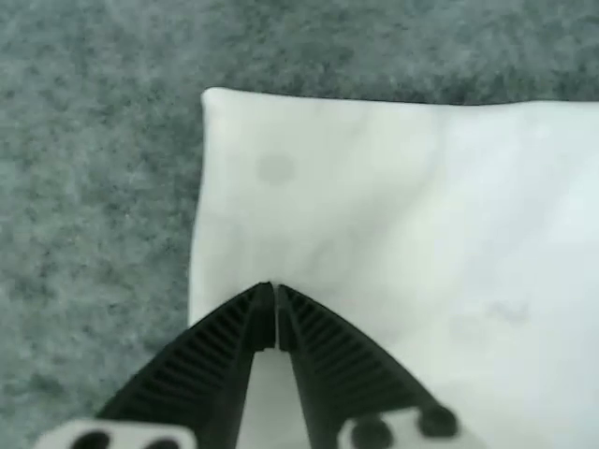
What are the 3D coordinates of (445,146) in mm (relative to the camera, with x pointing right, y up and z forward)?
(48, 24, 134)

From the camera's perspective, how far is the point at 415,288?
13.6cm

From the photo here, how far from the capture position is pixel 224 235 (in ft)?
0.426

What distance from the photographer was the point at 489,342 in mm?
141

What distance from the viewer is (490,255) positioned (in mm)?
138

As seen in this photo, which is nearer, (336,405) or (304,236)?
(336,405)

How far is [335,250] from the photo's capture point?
0.435 ft

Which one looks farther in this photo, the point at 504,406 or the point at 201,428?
the point at 504,406

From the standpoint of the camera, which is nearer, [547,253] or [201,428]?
[201,428]

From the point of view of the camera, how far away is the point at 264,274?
13.2 cm

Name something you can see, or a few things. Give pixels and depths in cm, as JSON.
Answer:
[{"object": "flat white shirt", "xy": [374, 207], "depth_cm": 13.2}]

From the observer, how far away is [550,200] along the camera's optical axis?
140 mm

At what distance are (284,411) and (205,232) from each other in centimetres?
6.1

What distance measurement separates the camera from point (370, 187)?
0.131m

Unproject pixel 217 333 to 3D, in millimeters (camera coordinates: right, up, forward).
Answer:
(-18, -28, 106)

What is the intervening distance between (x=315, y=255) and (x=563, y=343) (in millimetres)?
89

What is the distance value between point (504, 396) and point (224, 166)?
120 mm

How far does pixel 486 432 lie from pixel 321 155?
108 mm
